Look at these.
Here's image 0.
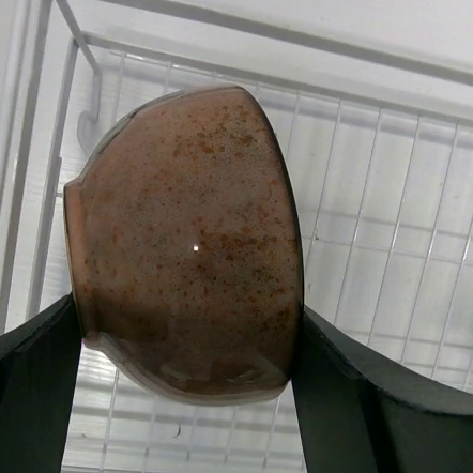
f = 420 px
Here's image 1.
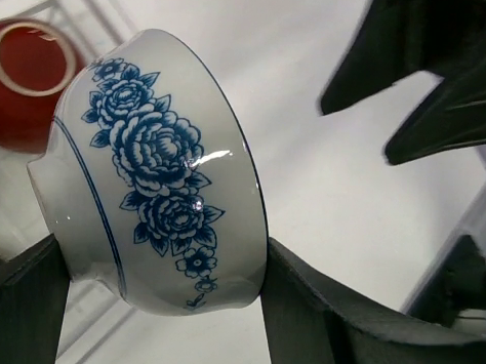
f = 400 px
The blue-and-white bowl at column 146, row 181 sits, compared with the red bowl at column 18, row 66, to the right in the photo.
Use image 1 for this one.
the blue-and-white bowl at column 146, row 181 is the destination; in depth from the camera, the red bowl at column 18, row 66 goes closer
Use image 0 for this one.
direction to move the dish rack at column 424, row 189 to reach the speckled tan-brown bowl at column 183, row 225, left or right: left
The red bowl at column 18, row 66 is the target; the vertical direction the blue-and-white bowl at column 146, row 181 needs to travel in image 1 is up.
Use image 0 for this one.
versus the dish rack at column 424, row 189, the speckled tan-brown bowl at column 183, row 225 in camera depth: closer
